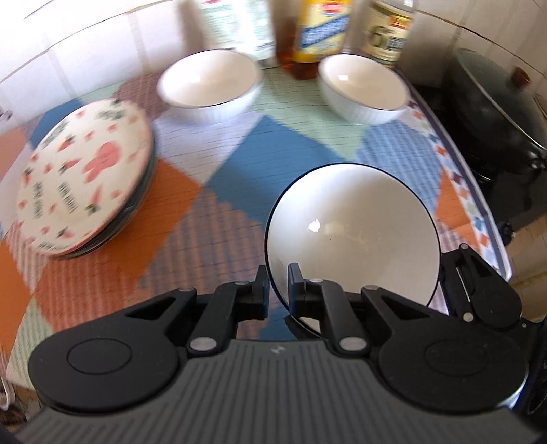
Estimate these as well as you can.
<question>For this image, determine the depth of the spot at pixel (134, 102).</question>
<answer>30.8cm</answer>
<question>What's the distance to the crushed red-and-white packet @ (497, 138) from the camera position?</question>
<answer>not found</answer>
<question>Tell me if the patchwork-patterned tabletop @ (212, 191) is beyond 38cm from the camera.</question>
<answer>no</answer>
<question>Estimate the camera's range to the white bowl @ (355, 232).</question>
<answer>17.6cm</answer>
